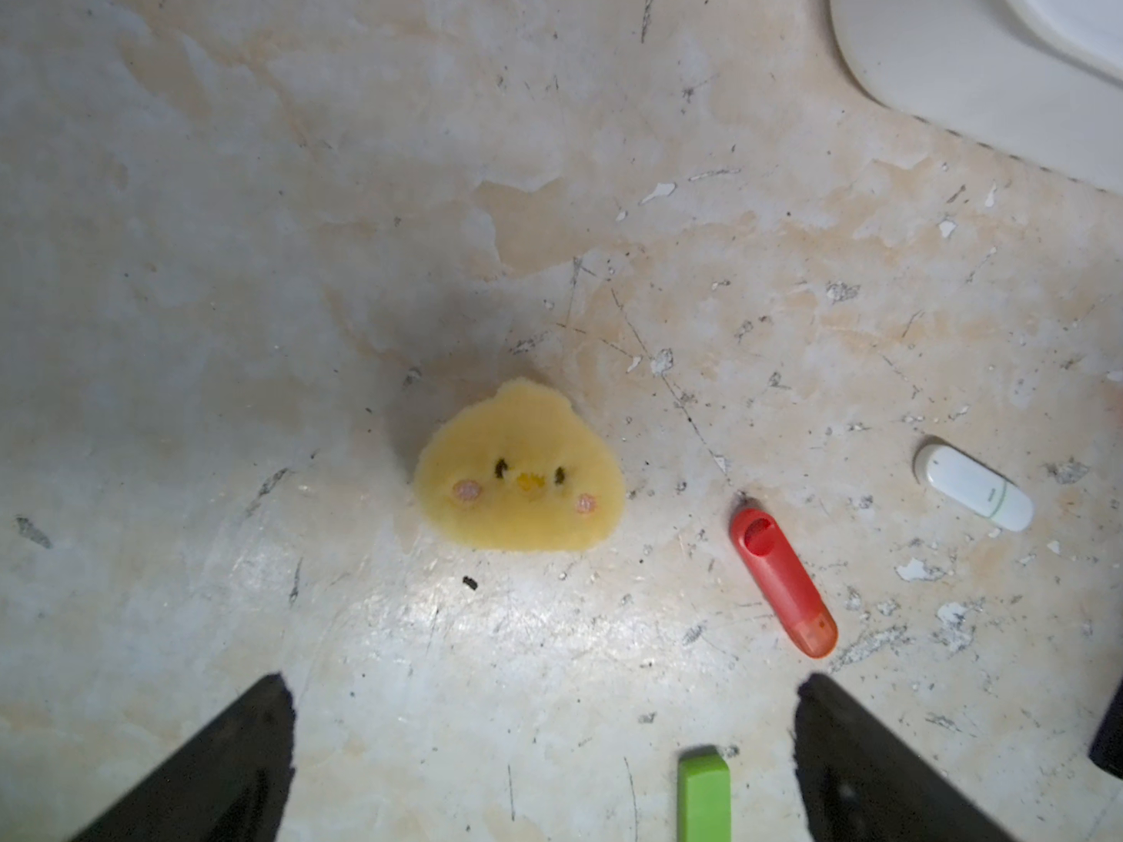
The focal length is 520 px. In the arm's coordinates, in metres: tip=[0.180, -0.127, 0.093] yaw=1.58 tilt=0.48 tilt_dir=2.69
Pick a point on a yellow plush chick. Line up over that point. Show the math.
Yellow plush chick: pixel (518, 479)
Going straight down, the gripper lands at: (509, 550)
Error right in the image ≈ -0.001 m
Error up in the image ≈ 0.028 m
Image right, in the arm's axes = (cos(yaw), sin(yaw)) = (cos(1.58), sin(1.58)) = (-0.009, 1.000)
Image up, in the arm's axes = (-sin(yaw), cos(yaw)) = (-1.000, -0.009)
Move = error right × image right + error up × image up = -0.001 × (-0.009, 1.000) + 0.028 × (-1.000, -0.009) = (-0.028, -0.001) m
Target = tip + move = (0.180, -0.127) + (-0.028, -0.001) = (0.152, -0.128) m
Distance to move = √((-0.028)² + (-0.001)²) = 0.028 m
Lined up to begin with (within 0.02 m)? 0.028 ≥ 0.02, so no
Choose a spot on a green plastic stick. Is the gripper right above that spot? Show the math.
Green plastic stick: pixel (703, 771)
Going straight down, the gripper lands at: (509, 550)
Error right in the image ≈ 0.072 m
Error up in the image ≈ -0.084 m
Image right, in the arm's axes = (cos(yaw), sin(yaw)) = (cos(1.58), sin(1.58)) = (-0.009, 1.000)
Image up, in the arm's axes = (-sin(yaw), cos(yaw)) = (-1.000, -0.009)
Move = error right × image right + error up × image up = 0.072 × (-0.009, 1.000) + (-0.084) × (-1.000, -0.009) = (0.083, 0.073) m
Target = tip + move = (0.180, -0.127) + (0.083, 0.073) = (0.263, -0.054) m
Distance to move = √(0.083² + 0.073²) = 0.111 m
Lined up (within 0.02 m)? 0.111 ≥ 0.02, so no
